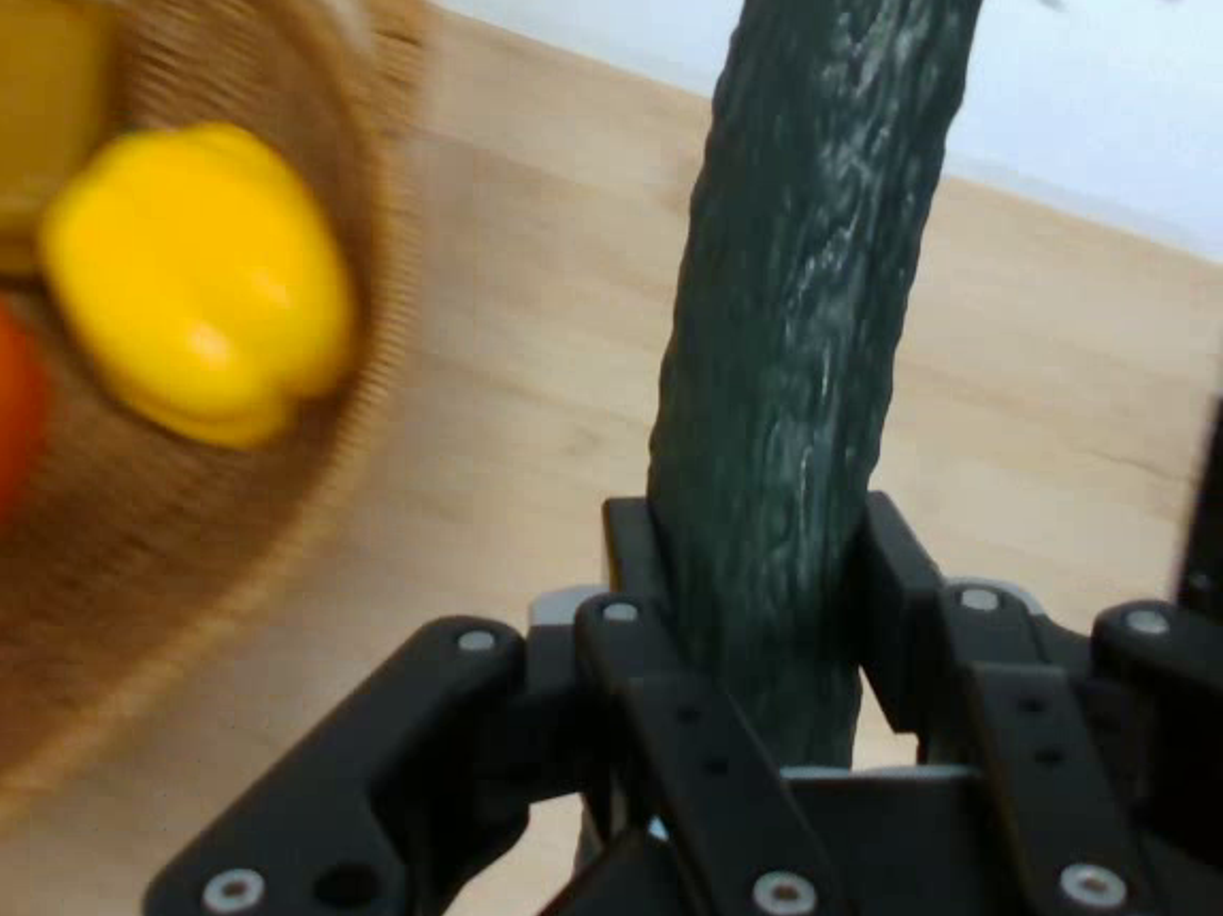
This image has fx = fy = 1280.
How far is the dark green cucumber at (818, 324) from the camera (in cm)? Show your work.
Actual size ≈ 3.0 cm
Endpoints: (679, 299), (897, 338)
Size in the image = √((897 - 679)² + (338 - 299)²) = 221 px
Depth = focal length × actual size / size in the image = 1280 × 3.0 / 221 = 17.4 cm
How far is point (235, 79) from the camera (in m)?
0.39
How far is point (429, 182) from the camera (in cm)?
42.4
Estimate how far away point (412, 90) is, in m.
0.35
